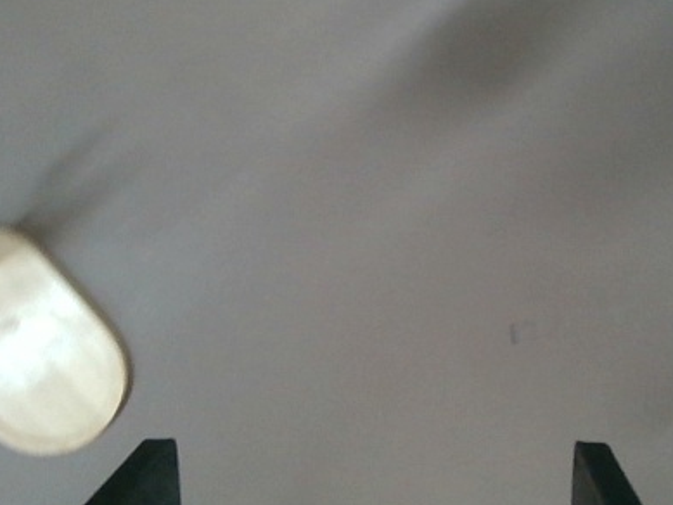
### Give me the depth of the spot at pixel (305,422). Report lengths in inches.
About 25.1in.

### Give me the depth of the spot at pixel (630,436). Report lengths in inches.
About 24.9in.

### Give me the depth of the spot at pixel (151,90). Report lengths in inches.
About 23.9in.

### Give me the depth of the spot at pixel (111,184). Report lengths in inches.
About 24.3in.

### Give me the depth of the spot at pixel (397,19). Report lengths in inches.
About 23.3in.

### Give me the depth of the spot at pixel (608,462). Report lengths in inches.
About 5.3in.

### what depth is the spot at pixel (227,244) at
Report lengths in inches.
About 24.4in.

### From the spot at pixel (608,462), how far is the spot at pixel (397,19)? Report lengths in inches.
About 20.6in.

